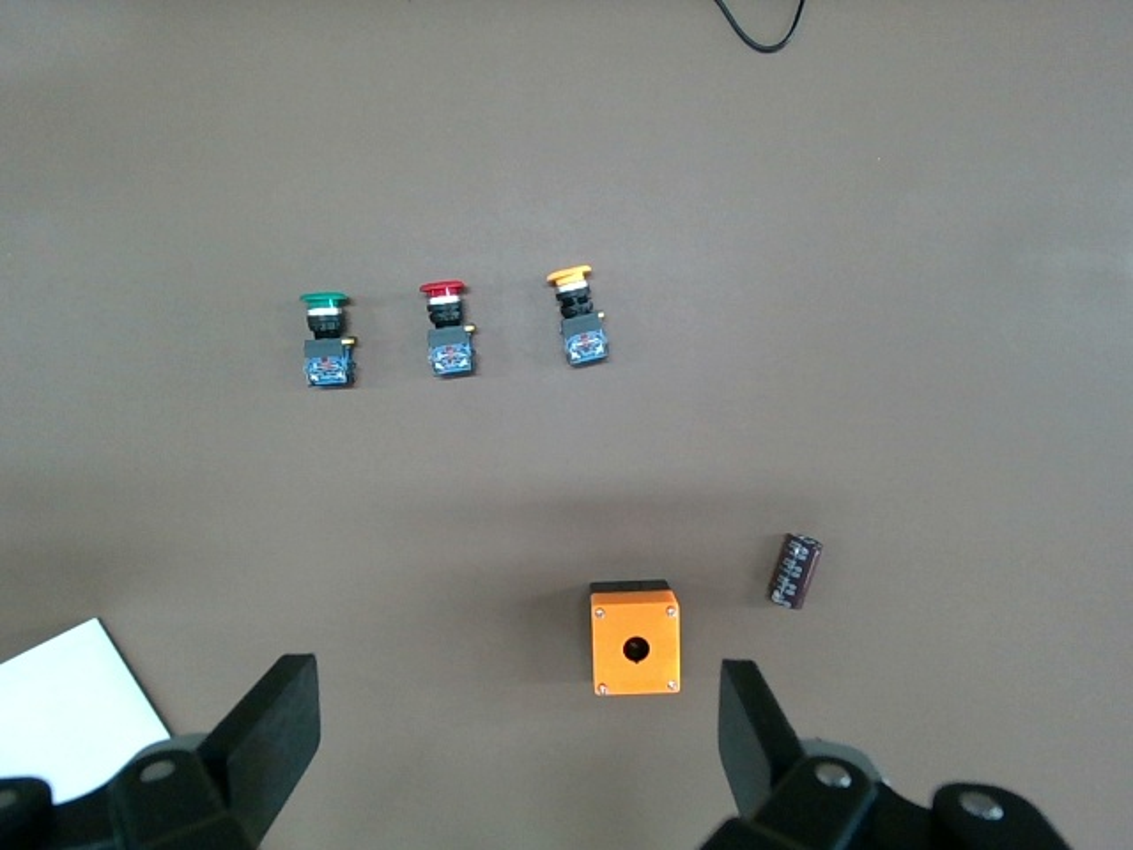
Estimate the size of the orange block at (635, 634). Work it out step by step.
True size ≈ 9.3 cm
Edges: (634, 581), (638, 692)
Size in pixels = √((638 - 634)² + (692 - 581)²) = 111 px
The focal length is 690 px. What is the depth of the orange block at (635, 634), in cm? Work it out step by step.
Depth = focal length · true size / size in pixels = 690 · 9.3 / 111 = 57.8 cm
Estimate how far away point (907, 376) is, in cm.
60.6
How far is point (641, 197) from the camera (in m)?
0.592
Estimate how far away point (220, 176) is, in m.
0.592
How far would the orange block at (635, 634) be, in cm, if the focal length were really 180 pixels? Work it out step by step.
Depth = focal length · true size / size in pixels = 180 · 9.3 / 111 = 15.1 cm
